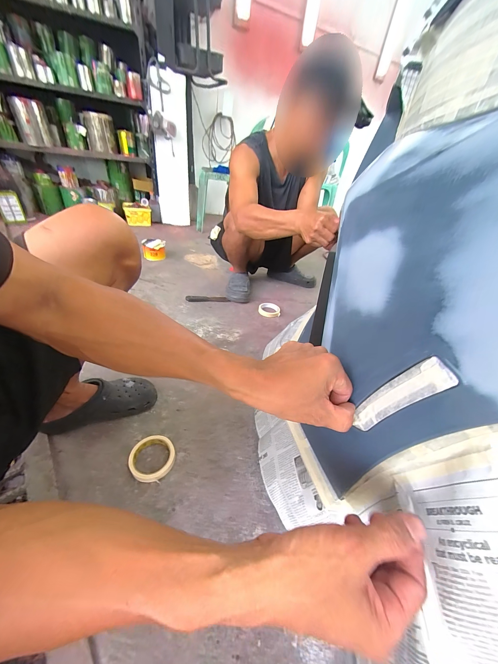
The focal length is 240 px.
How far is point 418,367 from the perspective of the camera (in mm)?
200

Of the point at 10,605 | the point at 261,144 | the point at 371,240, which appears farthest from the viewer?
the point at 261,144

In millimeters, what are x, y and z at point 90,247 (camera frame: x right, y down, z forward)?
(-245, -129, 398)

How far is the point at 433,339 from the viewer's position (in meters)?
0.187

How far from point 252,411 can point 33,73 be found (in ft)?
8.815

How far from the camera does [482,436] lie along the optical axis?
0.162 meters

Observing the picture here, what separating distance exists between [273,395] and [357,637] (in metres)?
0.170

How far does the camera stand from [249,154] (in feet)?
2.956

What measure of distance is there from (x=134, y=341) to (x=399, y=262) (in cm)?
26.2

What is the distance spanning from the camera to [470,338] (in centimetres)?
16.3

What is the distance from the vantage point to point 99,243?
39.9 cm

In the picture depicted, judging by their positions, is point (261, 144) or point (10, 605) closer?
point (10, 605)

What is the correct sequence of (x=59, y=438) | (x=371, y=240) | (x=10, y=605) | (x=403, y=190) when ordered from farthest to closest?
(x=59, y=438) > (x=371, y=240) > (x=403, y=190) > (x=10, y=605)

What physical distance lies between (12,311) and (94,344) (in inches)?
2.66

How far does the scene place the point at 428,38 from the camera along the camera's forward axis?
29.6cm

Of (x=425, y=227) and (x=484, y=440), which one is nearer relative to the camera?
(x=484, y=440)

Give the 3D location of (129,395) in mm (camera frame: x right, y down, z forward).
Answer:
(-308, 169, 630)

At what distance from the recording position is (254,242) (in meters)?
0.986

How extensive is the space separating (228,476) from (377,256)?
1.720 ft

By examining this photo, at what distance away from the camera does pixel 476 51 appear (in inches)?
7.77

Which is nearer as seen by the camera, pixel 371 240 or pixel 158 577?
pixel 158 577

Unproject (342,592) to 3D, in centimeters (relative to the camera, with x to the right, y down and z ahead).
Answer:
(6.2, 17.1, 14.7)

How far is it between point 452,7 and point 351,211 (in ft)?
0.601
